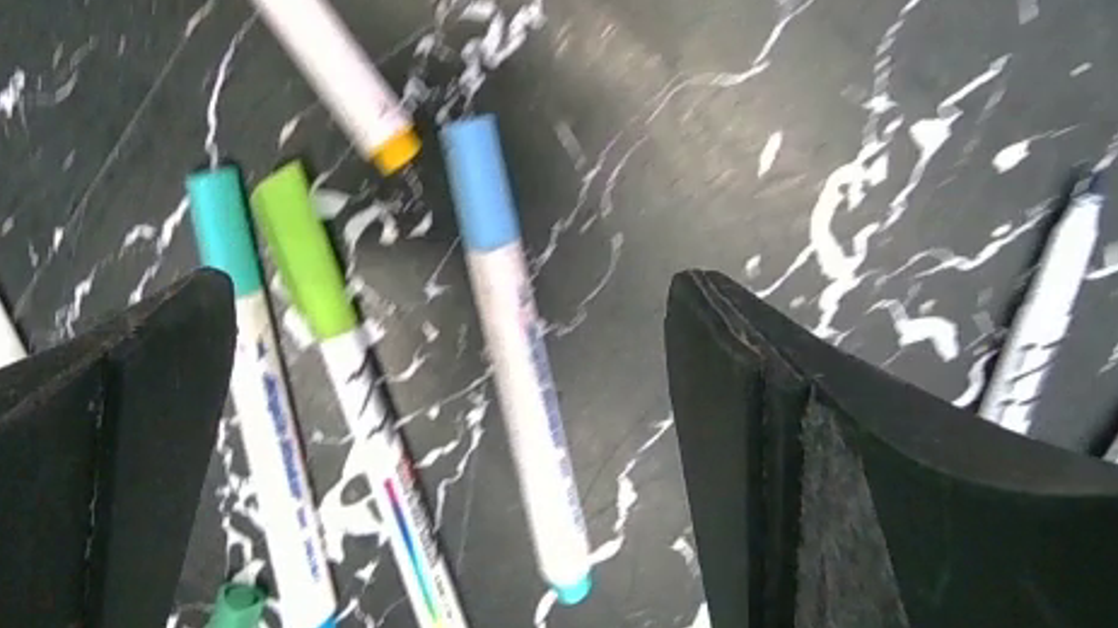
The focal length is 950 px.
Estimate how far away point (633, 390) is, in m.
0.237
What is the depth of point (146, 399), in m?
0.107
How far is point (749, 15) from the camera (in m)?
0.224
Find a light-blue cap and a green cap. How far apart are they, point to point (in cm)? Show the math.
Light-blue cap: pixel (476, 163), depth ≈ 22.0 cm
Green cap: pixel (293, 230), depth ≈ 22.0 cm
Gap across the image ≈ 4.5 cm
Depth gap = 22.0 - 22.0 = 0.0 cm
Distance = sqrt(gap across the image^2 + depth gap^2) = sqrt(4.5^2 + 0.0^2) = 4.5 cm
